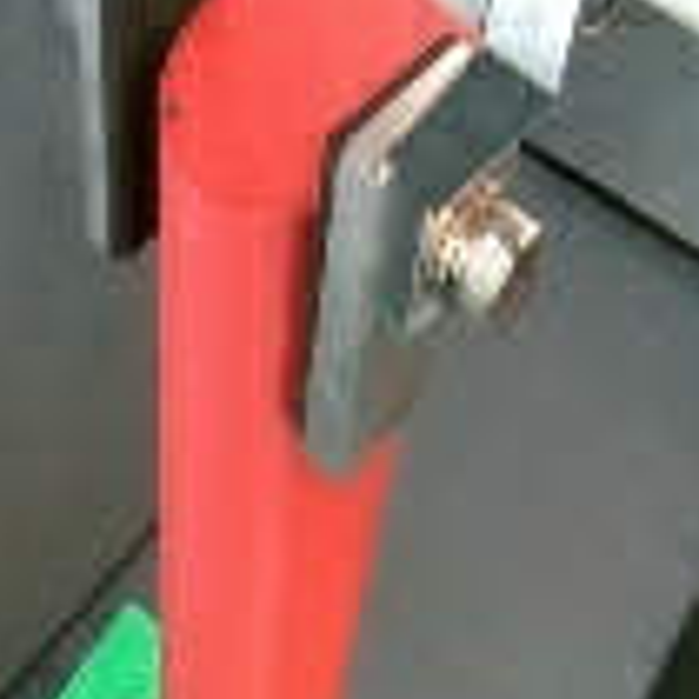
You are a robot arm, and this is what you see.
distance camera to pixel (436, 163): 11 centimeters
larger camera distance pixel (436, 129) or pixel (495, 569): pixel (495, 569)
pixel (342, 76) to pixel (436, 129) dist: 3 centimeters
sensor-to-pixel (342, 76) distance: 14 centimeters
